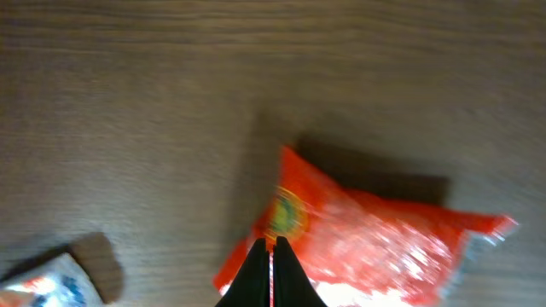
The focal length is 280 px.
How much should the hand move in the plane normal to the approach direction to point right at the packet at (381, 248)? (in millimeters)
You'd move 64 mm right and 48 mm down.
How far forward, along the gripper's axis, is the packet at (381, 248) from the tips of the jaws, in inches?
About 2.0 in.
